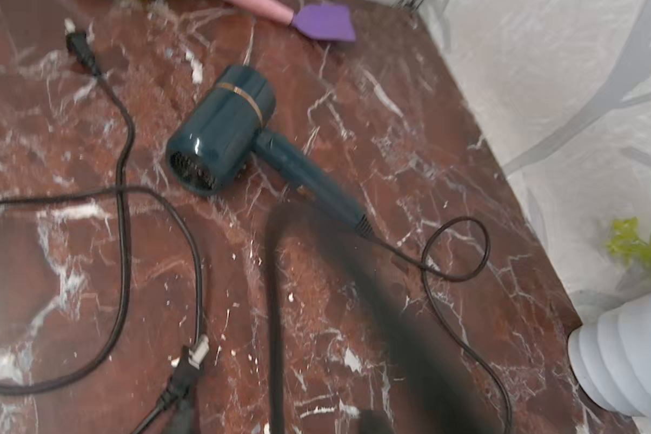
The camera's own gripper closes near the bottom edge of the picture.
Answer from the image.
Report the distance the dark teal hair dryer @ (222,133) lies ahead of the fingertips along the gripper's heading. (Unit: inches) about 10.1in
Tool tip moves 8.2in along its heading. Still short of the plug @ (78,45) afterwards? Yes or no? yes
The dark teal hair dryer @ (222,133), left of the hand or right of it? left
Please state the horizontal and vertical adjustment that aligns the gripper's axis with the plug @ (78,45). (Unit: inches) 7.6in left, then 2.8in up
